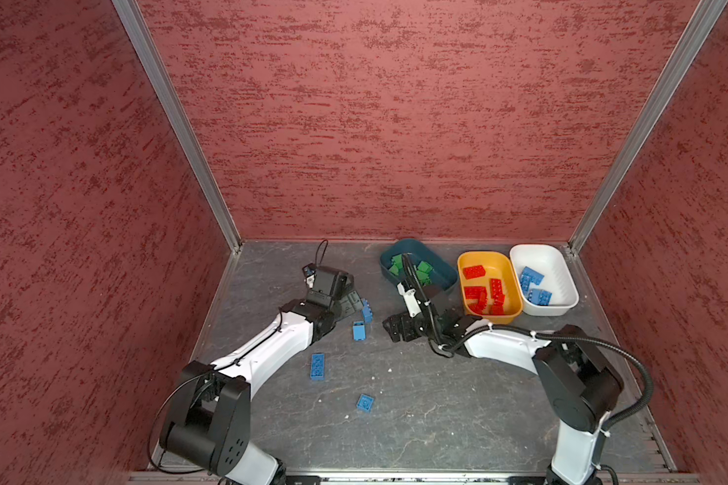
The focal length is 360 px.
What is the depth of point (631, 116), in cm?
92.8
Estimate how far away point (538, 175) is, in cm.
106.1
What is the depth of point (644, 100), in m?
0.89
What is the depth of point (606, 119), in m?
0.93
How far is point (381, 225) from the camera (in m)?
1.22
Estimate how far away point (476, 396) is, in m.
0.90
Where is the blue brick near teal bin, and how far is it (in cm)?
(318, 361), 94.0 cm
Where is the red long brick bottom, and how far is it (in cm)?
(476, 272), 112.7 cm
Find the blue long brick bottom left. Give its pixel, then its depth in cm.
(365, 402), 87.5 cm
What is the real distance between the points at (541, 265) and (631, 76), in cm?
54.2
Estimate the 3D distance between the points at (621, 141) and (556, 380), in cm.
80.8
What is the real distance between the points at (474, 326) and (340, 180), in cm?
62.7
